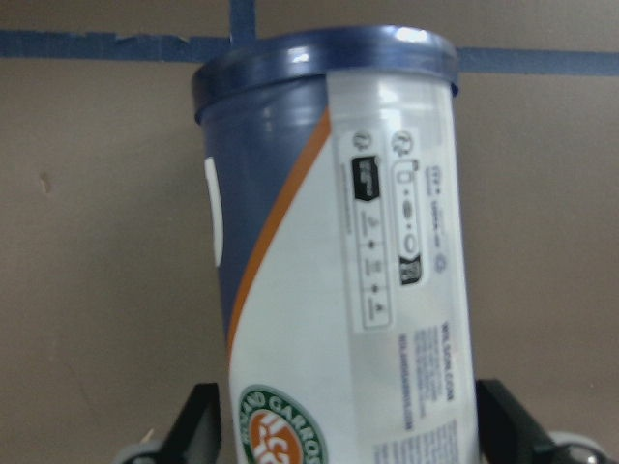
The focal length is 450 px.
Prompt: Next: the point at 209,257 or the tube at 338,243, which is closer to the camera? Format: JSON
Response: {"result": "tube at 338,243"}

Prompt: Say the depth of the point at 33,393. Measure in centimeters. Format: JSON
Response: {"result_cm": 16.6}

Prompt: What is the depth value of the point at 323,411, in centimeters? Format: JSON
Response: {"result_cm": 10.4}

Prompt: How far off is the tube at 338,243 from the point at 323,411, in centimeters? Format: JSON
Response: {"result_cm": 3.9}

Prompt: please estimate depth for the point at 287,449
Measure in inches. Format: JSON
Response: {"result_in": 4.3}

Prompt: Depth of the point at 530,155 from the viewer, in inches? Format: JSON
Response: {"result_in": 7.2}

